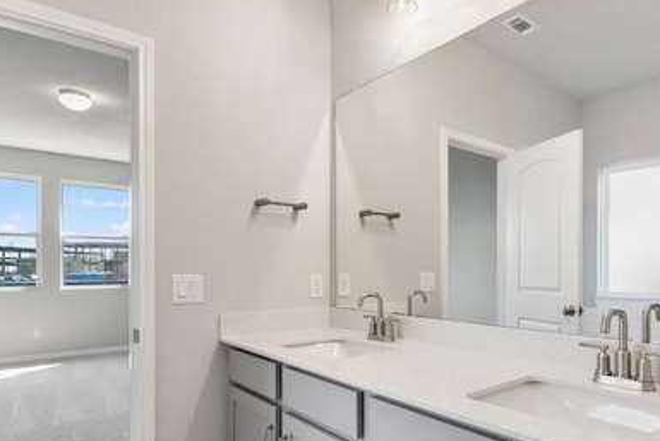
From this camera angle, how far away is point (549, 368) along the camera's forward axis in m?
1.36

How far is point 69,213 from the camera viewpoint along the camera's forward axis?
6.81 meters

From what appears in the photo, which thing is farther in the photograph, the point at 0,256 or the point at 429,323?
the point at 0,256

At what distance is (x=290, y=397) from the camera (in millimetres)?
1649

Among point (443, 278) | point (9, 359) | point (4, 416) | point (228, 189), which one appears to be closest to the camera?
point (443, 278)

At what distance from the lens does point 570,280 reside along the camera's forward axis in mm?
1391

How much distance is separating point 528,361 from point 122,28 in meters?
1.99

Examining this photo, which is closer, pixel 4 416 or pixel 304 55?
pixel 304 55

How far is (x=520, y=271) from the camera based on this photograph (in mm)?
1571

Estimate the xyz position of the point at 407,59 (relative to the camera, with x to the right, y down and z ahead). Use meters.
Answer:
(0.35, -0.70, 2.14)

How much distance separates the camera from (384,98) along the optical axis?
227 centimetres

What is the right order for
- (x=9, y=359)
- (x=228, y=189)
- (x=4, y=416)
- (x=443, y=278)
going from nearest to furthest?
(x=443, y=278) → (x=228, y=189) → (x=4, y=416) → (x=9, y=359)

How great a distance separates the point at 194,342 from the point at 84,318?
545 cm

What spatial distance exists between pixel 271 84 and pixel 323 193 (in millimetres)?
566

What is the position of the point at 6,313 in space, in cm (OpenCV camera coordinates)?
(-379, 115, 629)

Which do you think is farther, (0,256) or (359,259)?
(0,256)

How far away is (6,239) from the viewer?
6.41 meters

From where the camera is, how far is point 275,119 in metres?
2.43

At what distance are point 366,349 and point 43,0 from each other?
1748mm

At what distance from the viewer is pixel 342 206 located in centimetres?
250

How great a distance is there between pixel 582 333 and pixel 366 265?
1167 mm

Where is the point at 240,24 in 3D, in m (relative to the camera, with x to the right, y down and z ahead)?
(-0.38, -0.88, 2.39)

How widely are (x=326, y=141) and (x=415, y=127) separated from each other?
0.59 metres
